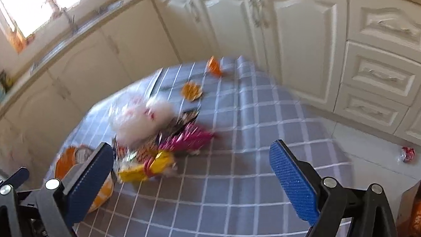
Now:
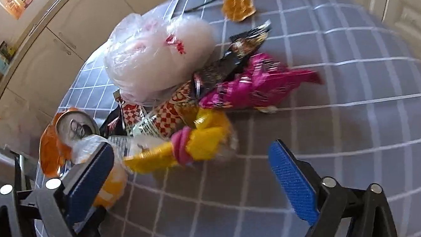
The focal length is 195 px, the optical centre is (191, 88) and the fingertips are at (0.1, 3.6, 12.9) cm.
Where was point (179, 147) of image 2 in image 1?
[147, 166]
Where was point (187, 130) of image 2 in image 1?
[152, 159]
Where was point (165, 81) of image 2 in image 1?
[143, 134]
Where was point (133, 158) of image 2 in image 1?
[123, 171]
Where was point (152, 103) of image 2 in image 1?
[135, 146]
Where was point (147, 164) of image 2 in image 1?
[130, 175]
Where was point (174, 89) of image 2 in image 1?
[148, 139]
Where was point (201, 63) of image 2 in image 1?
[164, 126]
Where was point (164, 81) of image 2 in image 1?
[142, 134]
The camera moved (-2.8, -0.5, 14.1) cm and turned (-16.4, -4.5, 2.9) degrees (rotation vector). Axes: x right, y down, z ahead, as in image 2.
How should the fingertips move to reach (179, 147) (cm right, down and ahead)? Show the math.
Same point in image 1: (147, 166)
Lens distortion: too large to triangulate
Depth ≈ 12.4 cm
Right of the camera ≈ -0.8 cm
Down from the camera ≈ 3.9 cm
From the fingertips = (right, down, depth) - fingertips = (-0.8, 3.9, 12.4) - (0.1, 3.6, 12.9) = (-0.9, 0.3, -0.5) cm
Would closing now pinch that exact spot? yes
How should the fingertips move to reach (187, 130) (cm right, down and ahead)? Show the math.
Same point in image 1: (152, 159)
Lens distortion: too large to triangulate
Depth ≈ 13.0 cm
Right of the camera = (x - centre x) * depth / focal length = (187 - 191) * 13.0 / 195 = -0.3 cm
Down from the camera = (y - centre y) * depth / focal length = (130 - 88) * 13.0 / 195 = 2.8 cm
From the fingertips = (right, down, depth) - fingertips = (-0.3, 2.8, 13.0) - (0.1, 3.6, 12.9) = (-0.4, -0.8, 0.1) cm
Would closing now pinch that exact spot? yes
